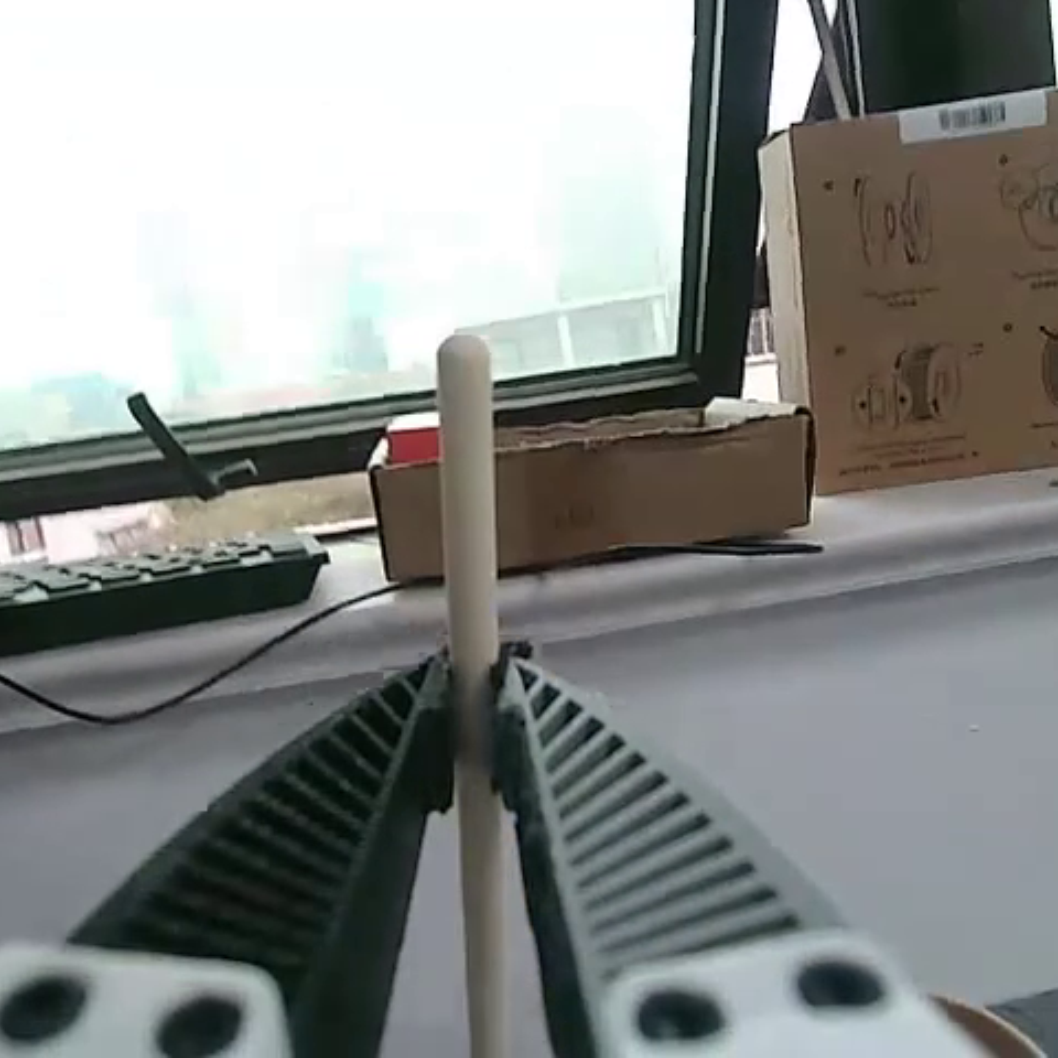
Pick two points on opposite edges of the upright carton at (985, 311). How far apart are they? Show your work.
Real span ≈ 17.8 cm
Edges: (960, 103), (1005, 471)
Span in pixels = √((1005 - 960)² + (471 - 103)²) = 371 px
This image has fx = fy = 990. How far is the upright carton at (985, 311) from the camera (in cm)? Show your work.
Depth = focal length · real span / span in pixels = 990 · 17.8 / 371 = 47.5 cm
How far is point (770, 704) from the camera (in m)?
0.47
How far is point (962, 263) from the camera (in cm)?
48.2
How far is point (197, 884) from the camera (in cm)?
9.1
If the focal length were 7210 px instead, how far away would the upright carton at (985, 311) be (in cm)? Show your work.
Depth = focal length · real span / span in pixels = 7210 · 17.8 / 371 = 345.9 cm
